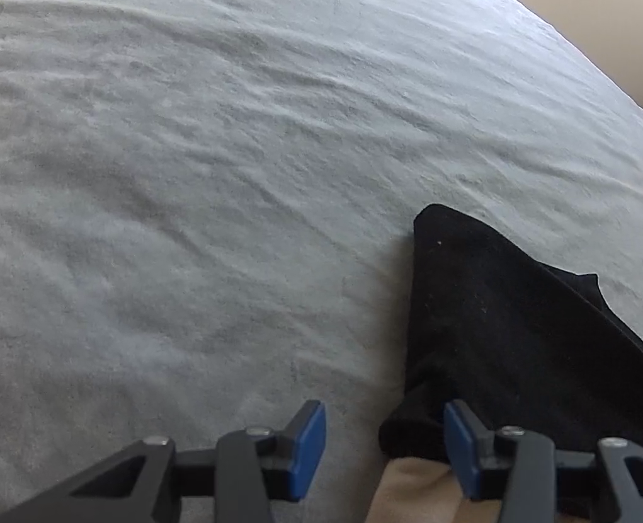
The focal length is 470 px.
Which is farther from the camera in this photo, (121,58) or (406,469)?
(121,58)

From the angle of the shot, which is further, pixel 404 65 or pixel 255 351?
pixel 404 65

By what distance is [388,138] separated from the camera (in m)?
0.313

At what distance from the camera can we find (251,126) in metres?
0.260

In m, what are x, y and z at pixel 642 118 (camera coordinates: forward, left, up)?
(0.980, -0.816, 0.395)

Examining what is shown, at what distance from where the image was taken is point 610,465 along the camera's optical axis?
0.239 feet

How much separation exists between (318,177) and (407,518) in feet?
0.596

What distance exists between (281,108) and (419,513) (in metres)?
0.237

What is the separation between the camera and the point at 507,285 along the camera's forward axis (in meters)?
0.235

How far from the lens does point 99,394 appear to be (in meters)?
0.143

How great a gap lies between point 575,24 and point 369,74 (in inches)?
84.97

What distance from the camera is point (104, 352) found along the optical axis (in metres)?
0.152

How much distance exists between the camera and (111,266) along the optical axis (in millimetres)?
173

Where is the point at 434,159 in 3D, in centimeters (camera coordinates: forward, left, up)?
(32.6, -7.9, 7.4)

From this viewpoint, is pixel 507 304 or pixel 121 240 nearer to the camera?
pixel 121 240

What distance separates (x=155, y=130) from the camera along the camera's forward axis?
22.7 cm

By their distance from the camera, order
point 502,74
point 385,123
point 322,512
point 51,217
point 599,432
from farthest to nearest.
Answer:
1. point 502,74
2. point 385,123
3. point 599,432
4. point 51,217
5. point 322,512

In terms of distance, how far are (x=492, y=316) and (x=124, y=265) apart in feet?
0.548

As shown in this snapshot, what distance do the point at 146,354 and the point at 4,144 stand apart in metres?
0.127

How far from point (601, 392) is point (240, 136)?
0.808ft

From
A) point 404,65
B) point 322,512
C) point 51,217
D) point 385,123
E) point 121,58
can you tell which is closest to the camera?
point 322,512

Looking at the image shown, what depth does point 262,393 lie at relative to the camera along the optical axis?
0.170 meters

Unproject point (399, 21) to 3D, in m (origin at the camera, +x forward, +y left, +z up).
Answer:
(0.484, -0.080, 0.276)
